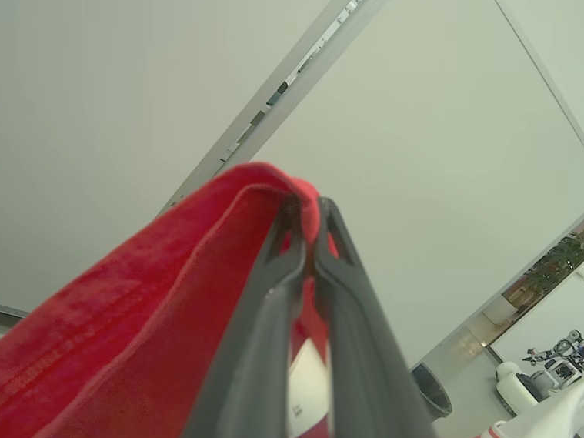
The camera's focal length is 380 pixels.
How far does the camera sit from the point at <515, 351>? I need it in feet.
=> 14.2 ft
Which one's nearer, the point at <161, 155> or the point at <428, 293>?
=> the point at <161, 155>
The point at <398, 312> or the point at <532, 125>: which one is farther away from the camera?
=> the point at <398, 312>
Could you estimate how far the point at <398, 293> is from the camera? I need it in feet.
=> 4.0 ft
